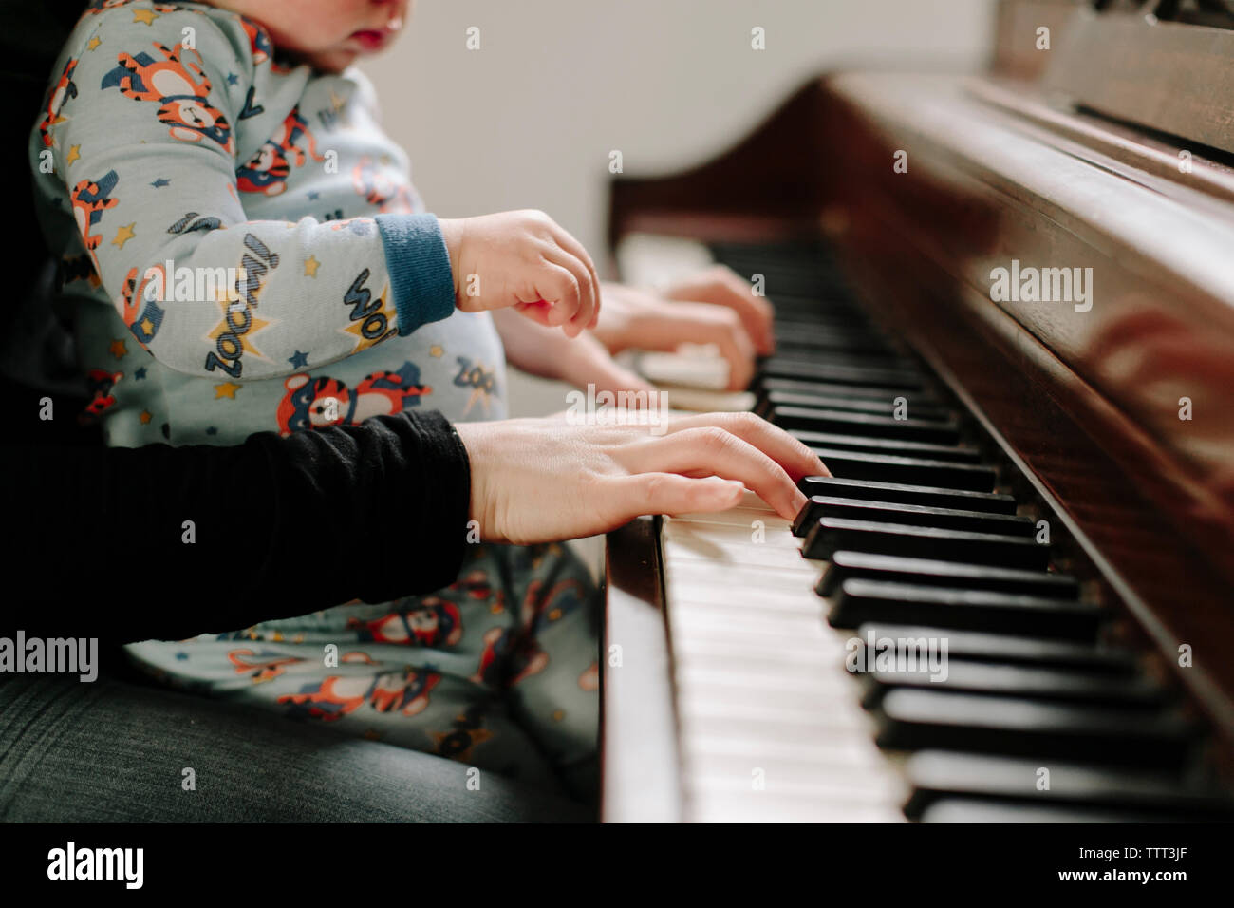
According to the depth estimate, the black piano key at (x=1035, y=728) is 17.0 inches from the camera.
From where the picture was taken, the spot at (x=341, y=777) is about 21.3 inches away.
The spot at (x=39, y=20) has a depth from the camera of 23.0 inches.
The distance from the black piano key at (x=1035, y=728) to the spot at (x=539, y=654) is 10.4 inches.
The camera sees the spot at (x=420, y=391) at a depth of 23.8 inches.
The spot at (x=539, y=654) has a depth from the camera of 25.1 inches.
